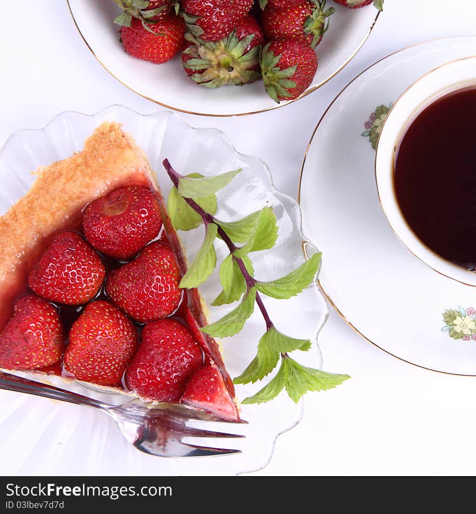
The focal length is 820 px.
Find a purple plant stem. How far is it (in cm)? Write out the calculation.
Location: (226, 240)
Edge pixels: (166, 159), (273, 326)
Size in the image = √((273 - 166)² + (326 - 159)²) = 198 px
True size ≈ 7.7 cm
Distance from the camera = focal length · true size / size in the image = 820 · 7.7 / 198 = 31.9 cm
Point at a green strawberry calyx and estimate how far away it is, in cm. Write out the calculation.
Location: (222, 60)
Edge pixels: (184, 62), (259, 61)
Size in the image = √((259 - 184)² + (62 - 61)²) = 75 px
True size ≈ 3.1 cm
Distance from the camera = focal length · true size / size in the image = 820 · 3.1 / 75 = 33.9 cm
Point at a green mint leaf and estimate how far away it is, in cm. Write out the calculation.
Location: (202, 261)
Edge pixels: (190, 288), (217, 226)
Size in the image = √((217 - 190)² + (288 - 226)²) = 68 px
True size ≈ 2.5 cm
Distance from the camera = focal length · true size / size in the image = 820 · 2.5 / 68 = 30.1 cm
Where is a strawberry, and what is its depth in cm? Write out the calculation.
Location: (101, 344)
Edge pixels: (92, 382), (111, 304)
Size in the image = √((111 - 92)² + (382 - 304)²) = 80 px
True size ≈ 3.3 cm
Distance from the camera = focal length · true size / size in the image = 820 · 3.3 / 80 = 33.8 cm
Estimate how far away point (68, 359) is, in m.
0.33
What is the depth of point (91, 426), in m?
0.36
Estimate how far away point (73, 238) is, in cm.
33.6
